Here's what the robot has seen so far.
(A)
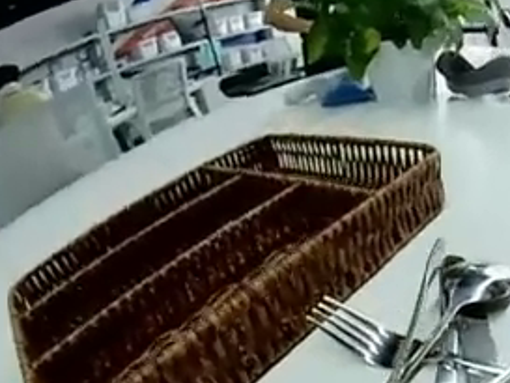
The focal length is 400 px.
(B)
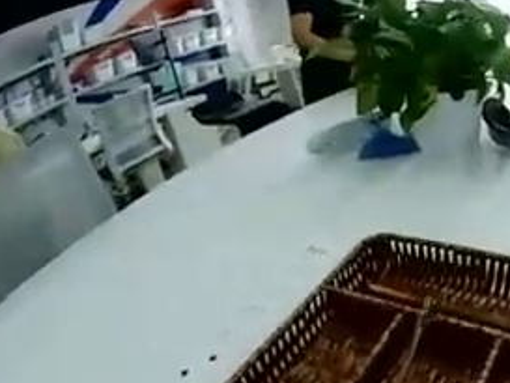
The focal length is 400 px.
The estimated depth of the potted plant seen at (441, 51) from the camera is 21.8 inches.
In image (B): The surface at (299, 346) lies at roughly 13.0 inches from the camera.
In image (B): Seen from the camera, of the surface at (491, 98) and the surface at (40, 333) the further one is the surface at (491, 98).
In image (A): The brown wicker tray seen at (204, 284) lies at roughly 11.1 inches from the camera.
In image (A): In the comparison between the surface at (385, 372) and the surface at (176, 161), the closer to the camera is the surface at (385, 372).
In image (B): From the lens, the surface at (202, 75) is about 186.5 inches away.
